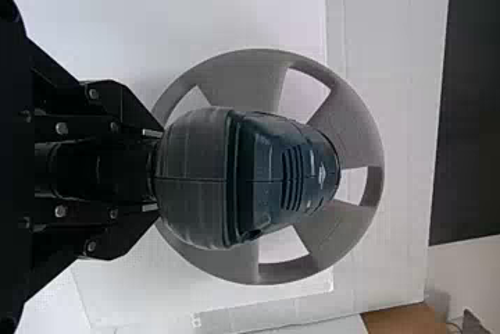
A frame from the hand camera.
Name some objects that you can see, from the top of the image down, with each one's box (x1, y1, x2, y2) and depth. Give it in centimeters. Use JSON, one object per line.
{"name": "white board", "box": [18, 0, 333, 327], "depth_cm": 37.2}
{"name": "white board", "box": [21, 0, 447, 334], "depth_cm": 99.7}
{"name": "gray plastic spoked wheel", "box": [153, 49, 383, 284], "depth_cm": 30.8}

